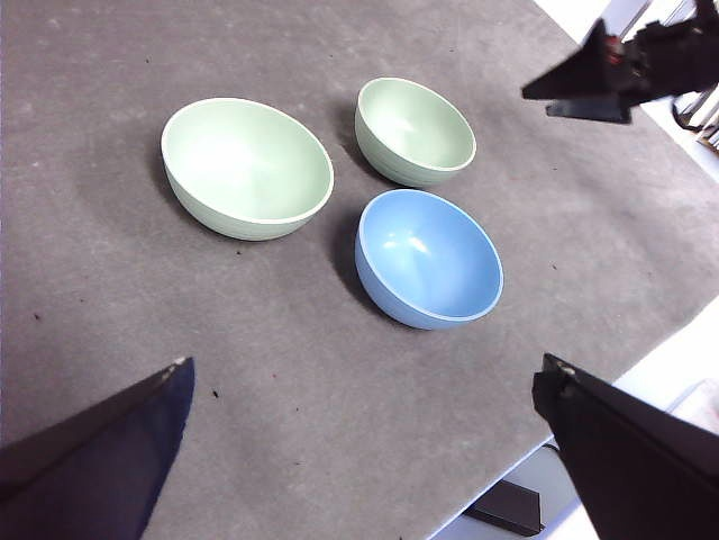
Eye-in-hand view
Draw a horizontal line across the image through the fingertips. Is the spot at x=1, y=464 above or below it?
below
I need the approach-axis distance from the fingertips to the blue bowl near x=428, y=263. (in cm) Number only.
34.9
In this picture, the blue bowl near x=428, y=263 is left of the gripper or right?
right
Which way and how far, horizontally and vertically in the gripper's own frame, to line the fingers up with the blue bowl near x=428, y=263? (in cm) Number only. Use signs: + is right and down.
(5.9, 9.4)
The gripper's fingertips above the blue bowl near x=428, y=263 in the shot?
no
